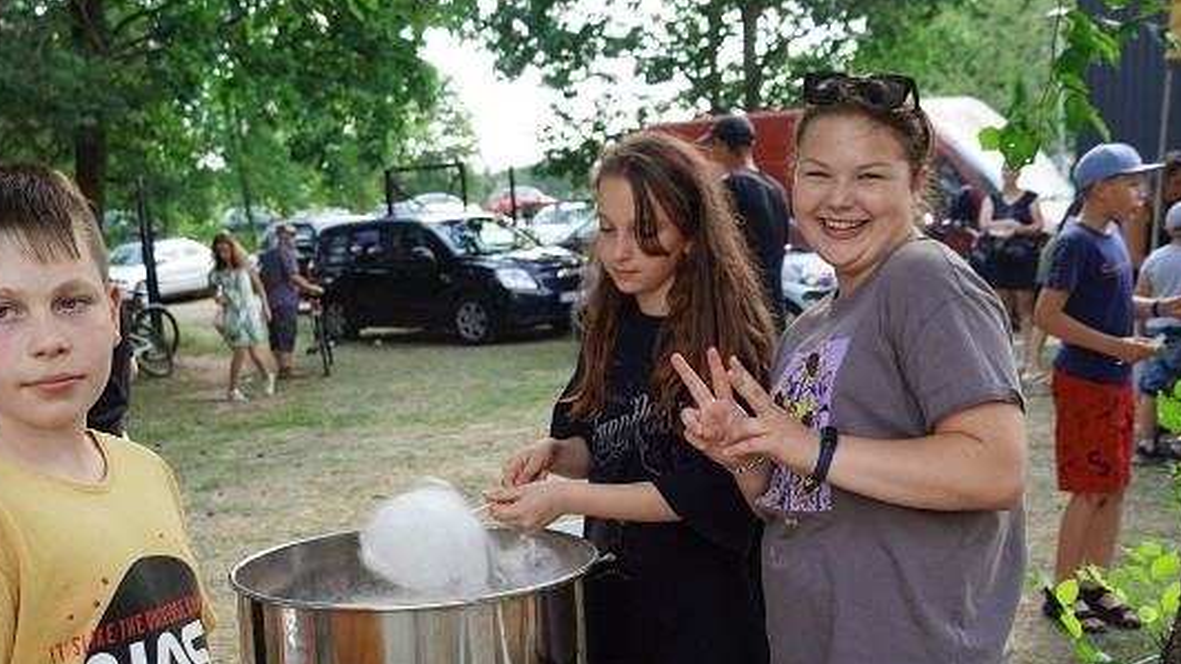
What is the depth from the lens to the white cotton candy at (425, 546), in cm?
206.1
